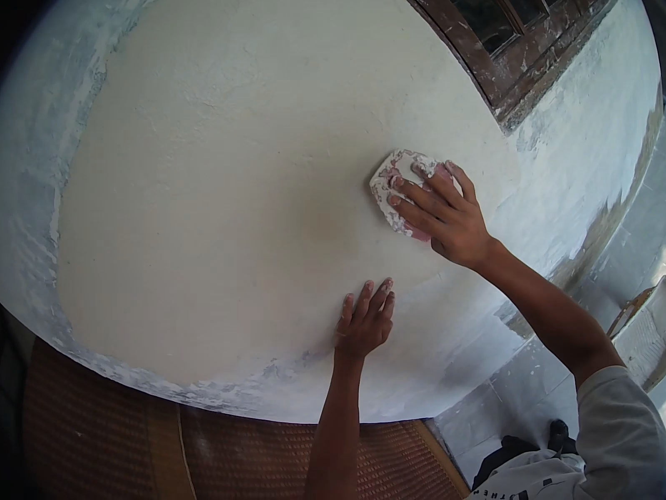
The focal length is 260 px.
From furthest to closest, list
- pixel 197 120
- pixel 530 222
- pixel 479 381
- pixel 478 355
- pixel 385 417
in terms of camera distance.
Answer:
1. pixel 479 381
2. pixel 385 417
3. pixel 478 355
4. pixel 530 222
5. pixel 197 120

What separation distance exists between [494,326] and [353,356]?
1.815 ft

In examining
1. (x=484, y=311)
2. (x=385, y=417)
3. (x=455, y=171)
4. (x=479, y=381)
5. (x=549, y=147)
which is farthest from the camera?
(x=479, y=381)

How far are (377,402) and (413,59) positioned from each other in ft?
2.980

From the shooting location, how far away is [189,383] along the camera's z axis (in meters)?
0.453

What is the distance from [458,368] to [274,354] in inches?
27.30

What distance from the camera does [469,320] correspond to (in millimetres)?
597

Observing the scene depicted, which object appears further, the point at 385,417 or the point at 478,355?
the point at 385,417

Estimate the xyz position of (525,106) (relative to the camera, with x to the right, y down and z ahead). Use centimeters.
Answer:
(32.1, -25.3, 29.2)

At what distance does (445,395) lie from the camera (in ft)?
3.155

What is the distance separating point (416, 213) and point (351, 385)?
0.312 m

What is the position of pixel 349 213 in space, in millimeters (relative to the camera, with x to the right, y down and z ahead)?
(21, -46, 327)

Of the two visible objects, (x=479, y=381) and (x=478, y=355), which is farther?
(x=479, y=381)

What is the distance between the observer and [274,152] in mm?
261

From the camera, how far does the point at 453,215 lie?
0.875ft

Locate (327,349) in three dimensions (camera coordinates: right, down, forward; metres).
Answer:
(-0.014, 0.198, 0.483)

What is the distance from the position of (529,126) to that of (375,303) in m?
0.414

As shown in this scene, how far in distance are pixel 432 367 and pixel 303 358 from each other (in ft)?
1.523

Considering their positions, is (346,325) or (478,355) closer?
(346,325)

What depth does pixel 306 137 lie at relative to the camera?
26.0 centimetres

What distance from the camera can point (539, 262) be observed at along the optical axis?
0.548m

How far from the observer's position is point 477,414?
977 millimetres

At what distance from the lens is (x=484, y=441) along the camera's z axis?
2.815 feet
